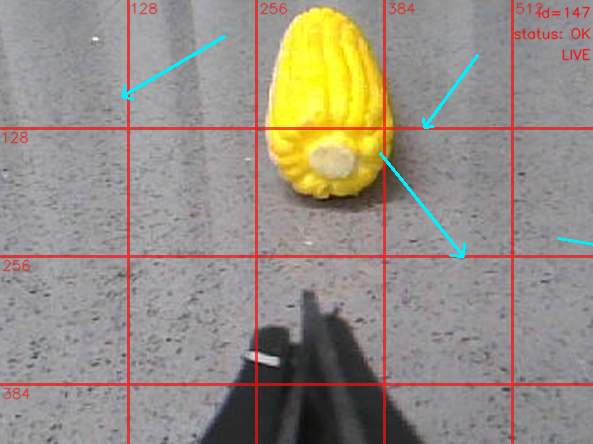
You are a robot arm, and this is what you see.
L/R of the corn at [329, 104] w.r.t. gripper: right
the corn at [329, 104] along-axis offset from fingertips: 0.23 m
